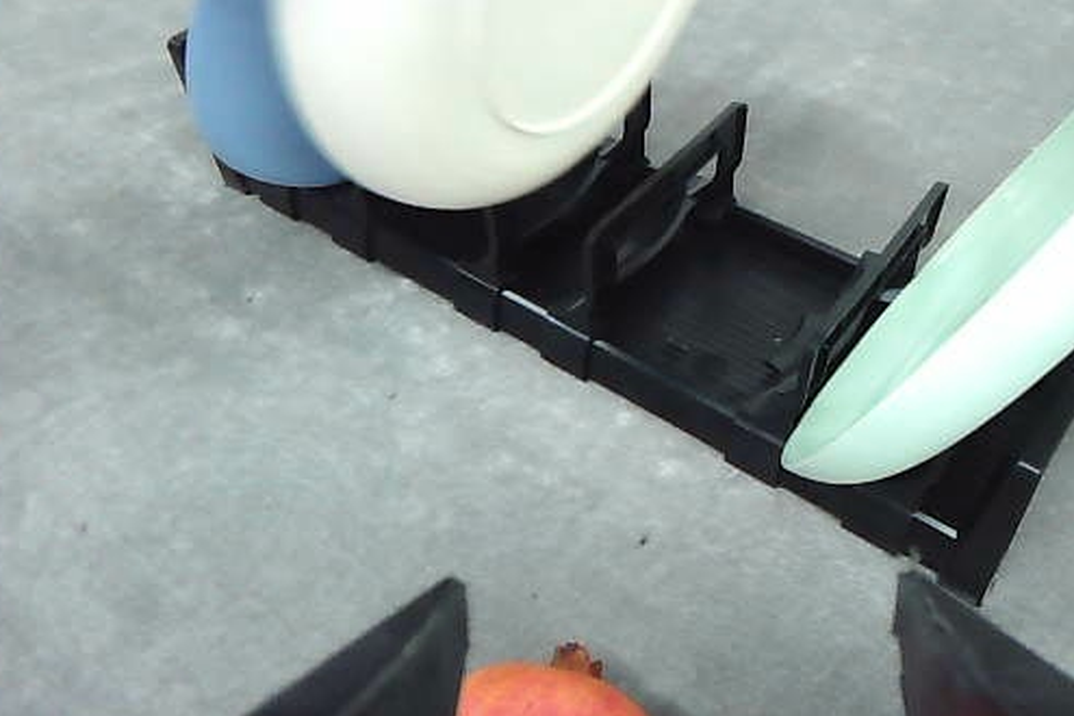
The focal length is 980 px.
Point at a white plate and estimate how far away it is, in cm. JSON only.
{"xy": [480, 11], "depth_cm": 24.8}
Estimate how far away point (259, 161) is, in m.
0.394
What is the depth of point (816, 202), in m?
0.479
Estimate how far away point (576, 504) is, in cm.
36.6
